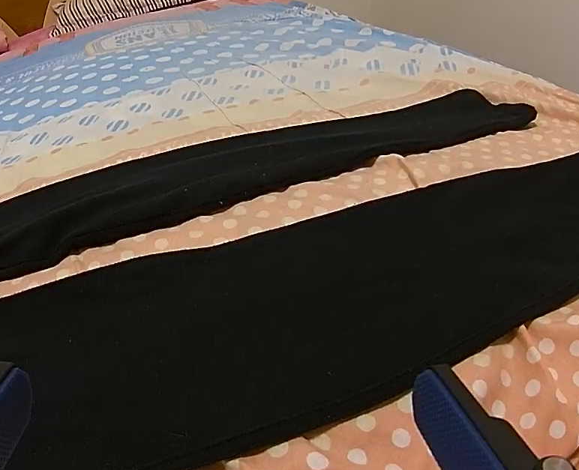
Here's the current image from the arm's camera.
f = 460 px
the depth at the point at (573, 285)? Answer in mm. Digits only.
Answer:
262
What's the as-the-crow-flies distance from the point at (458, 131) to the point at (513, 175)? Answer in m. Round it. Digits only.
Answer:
0.10
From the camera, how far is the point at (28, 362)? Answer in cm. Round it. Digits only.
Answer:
24
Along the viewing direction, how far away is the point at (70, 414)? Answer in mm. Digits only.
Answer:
211
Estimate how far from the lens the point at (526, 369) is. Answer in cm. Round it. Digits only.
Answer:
23
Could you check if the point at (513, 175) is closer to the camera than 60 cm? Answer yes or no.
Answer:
Yes
